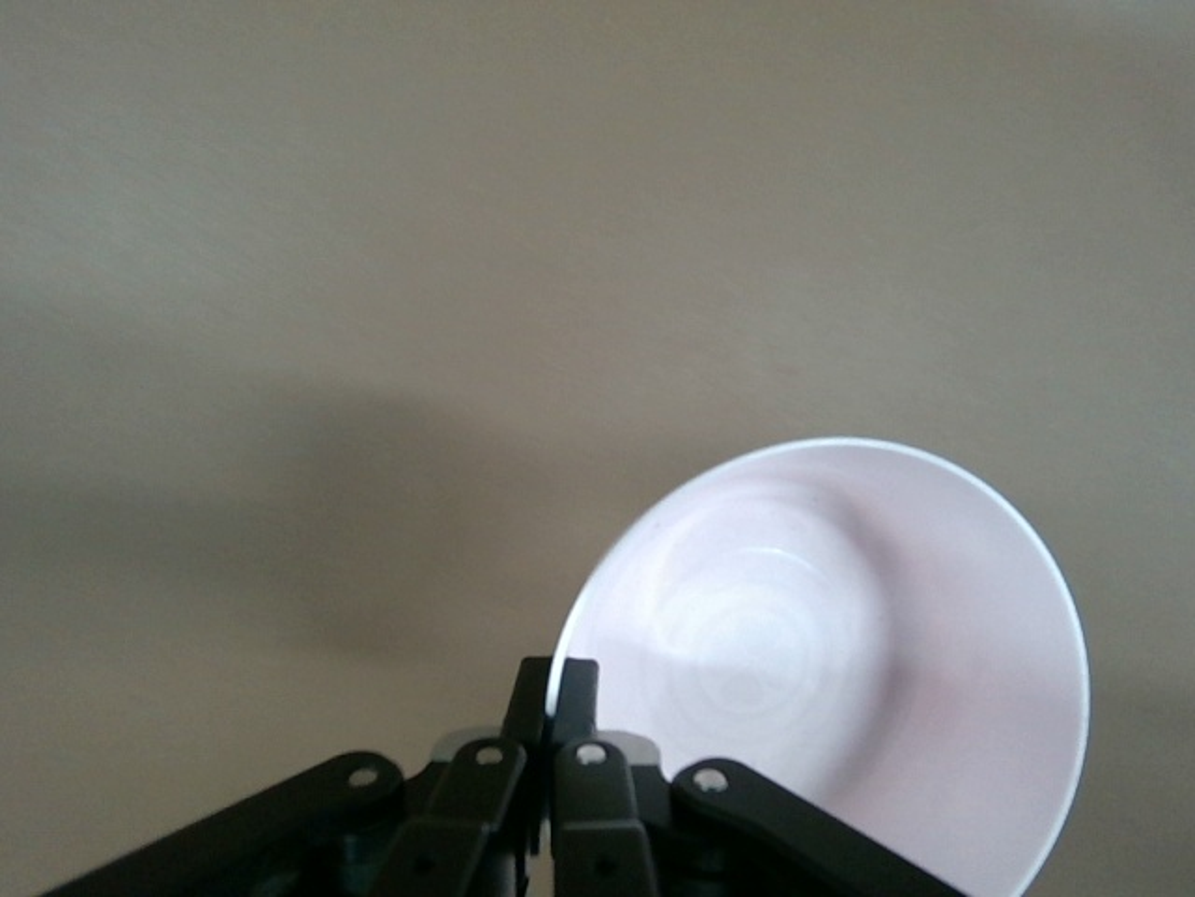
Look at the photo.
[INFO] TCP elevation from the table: 0.192 meters
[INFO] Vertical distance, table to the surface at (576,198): 0.000 meters
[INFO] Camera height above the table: 0.345 meters
